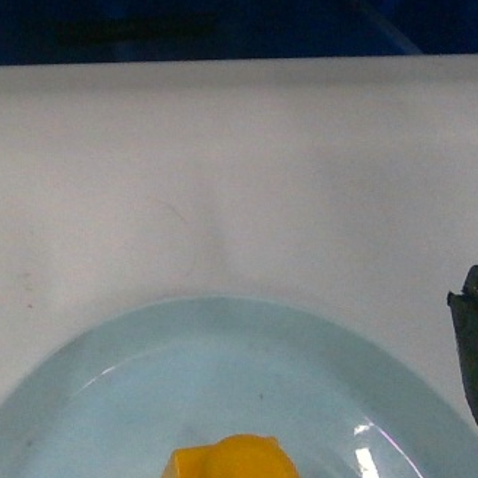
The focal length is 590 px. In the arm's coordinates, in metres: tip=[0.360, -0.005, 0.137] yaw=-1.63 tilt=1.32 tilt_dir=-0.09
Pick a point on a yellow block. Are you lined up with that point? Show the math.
Yellow block: pixel (235, 471)
Where the gripper would land if lowered vertically: (165, 459)
Gap right in the picture ≈ 0.015 m
Gap up in the picture ≈ -0.007 m
Picture right, in the arm's axes = (cos(yaw), sin(yaw)) = (cos(-1.63), sin(-1.63)) = (-0.059, -0.998)
Picture up, in the arm's axes = (-sin(yaw), cos(yaw)) = (0.998, -0.059)
Move = gap right · picture right + gap up · picture up = 0.015 · (-0.059, -0.998) + (-0.007) · (0.998, -0.059) = (-0.008, -0.015) m
New position = tip + move = (0.360, -0.005) + (-0.008, -0.015) = (0.352, -0.020) m
Length of the move = √((-0.008)² + (-0.015)²) = 0.017 m
Lined up (within 0.02 m)? 0.017 < 0.02, so yes
